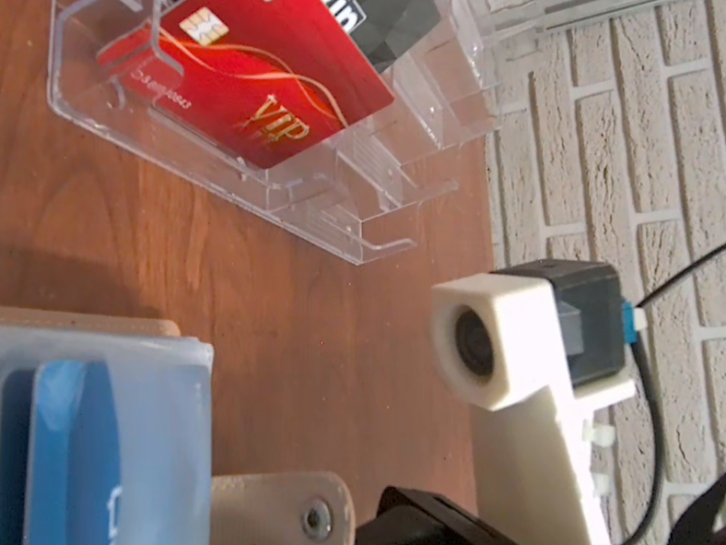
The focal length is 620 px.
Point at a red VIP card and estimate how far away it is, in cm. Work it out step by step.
Pixel: (261, 73)
Edge pixels: (180, 119), (334, 18)
Span in pixels = √((334 - 180)² + (119 - 18)²) = 184 px
Actual span ≈ 5.4 cm
Depth = focal length · actual span / span in pixels = 620 · 5.4 / 184 = 18.2 cm
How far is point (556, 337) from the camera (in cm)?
16.8
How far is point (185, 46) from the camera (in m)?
0.16
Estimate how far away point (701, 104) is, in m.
0.69
